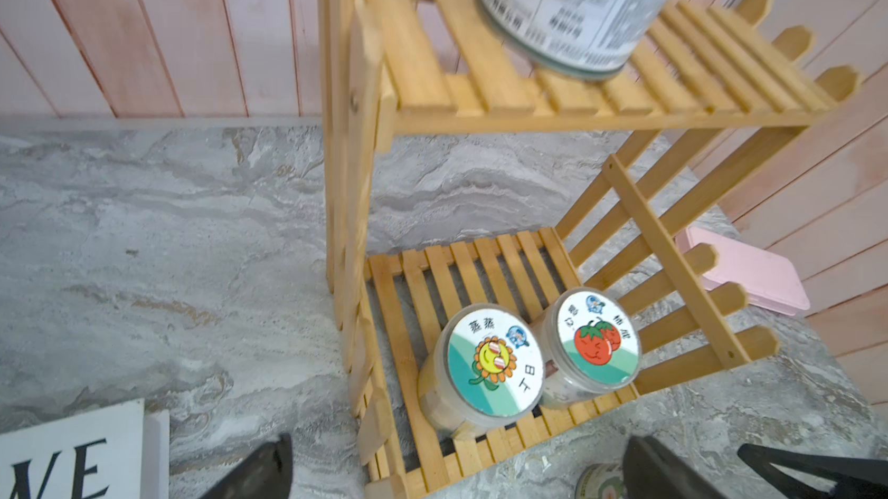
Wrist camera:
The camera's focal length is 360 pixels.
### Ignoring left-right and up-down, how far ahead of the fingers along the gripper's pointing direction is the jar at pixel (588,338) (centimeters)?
16.4 cm along the approach axis.

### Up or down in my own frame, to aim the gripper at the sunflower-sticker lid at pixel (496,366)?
Move down.

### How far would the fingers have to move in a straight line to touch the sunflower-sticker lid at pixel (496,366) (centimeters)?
Estimated at 16.6 cm.

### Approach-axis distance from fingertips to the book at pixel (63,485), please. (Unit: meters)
About 0.068 m.

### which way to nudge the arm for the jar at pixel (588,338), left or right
I'd say right.

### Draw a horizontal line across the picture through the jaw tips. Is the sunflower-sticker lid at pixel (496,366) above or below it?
The sunflower-sticker lid at pixel (496,366) appears above the jaw tips in the picture.

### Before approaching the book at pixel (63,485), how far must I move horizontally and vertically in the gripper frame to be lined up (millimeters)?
You'd move 238 mm left and 128 mm down.

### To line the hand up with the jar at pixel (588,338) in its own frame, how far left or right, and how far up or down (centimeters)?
Go 10.6 cm right and 10.2 cm down.

